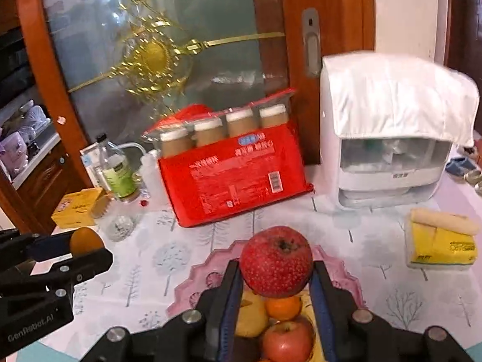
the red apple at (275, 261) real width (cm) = 3
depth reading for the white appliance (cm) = 35
